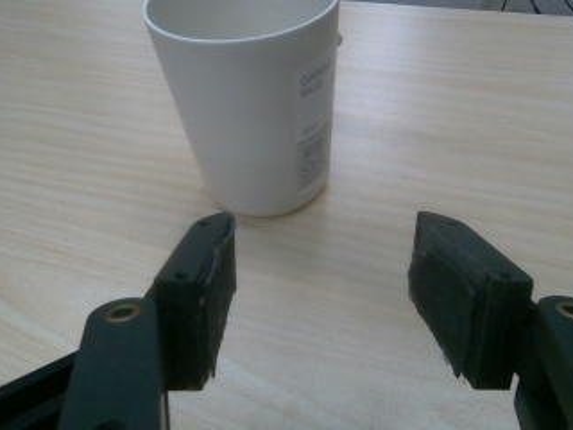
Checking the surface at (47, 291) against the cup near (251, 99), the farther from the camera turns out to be the surface at (47, 291).
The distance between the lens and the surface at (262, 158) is 16.9 cm.
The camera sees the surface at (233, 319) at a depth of 17.0 cm.
